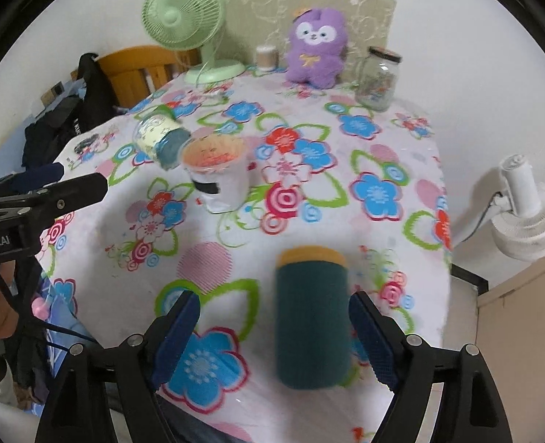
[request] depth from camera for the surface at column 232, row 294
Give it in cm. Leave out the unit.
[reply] 21.0
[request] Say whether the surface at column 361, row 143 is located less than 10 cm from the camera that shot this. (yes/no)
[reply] no
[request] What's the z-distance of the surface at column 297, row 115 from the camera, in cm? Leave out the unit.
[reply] 38.2
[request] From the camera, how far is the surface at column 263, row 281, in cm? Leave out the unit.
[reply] 21.7
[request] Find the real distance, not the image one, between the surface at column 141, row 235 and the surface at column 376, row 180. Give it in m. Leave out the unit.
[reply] 0.323
